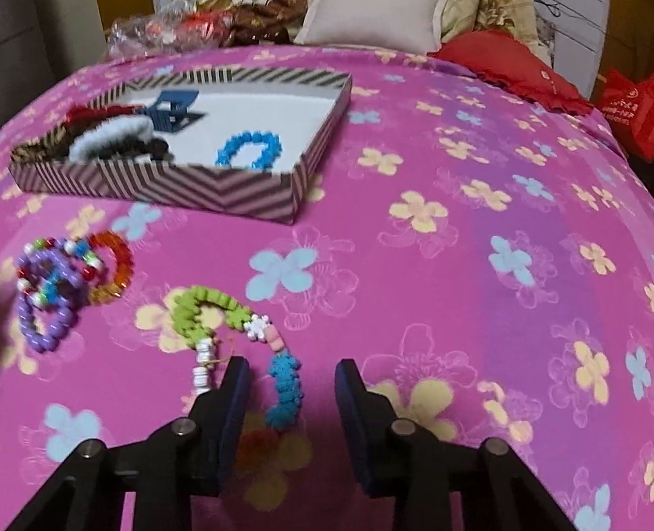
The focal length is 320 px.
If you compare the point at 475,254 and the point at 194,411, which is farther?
the point at 475,254

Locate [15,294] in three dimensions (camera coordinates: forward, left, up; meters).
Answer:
(0.141, 0.218, -0.016)

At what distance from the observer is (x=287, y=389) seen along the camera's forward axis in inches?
4.71

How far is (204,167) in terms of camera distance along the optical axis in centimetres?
16.5

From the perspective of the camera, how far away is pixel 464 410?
0.12m

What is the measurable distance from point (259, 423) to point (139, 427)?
2.15 inches

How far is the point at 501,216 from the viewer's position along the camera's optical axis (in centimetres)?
21.3

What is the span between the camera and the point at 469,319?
15.2cm

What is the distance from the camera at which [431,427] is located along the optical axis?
0.12 meters

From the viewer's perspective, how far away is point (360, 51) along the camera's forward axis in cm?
45.2

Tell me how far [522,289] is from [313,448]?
15.1 centimetres

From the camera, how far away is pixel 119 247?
0.545 ft

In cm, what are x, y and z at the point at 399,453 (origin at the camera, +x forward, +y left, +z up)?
(6.7, -2.0, -4.6)

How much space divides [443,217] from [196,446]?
19.6 cm

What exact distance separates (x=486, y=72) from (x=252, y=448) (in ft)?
2.47

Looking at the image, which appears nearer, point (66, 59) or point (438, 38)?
point (438, 38)

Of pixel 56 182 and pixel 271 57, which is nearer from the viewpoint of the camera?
pixel 56 182
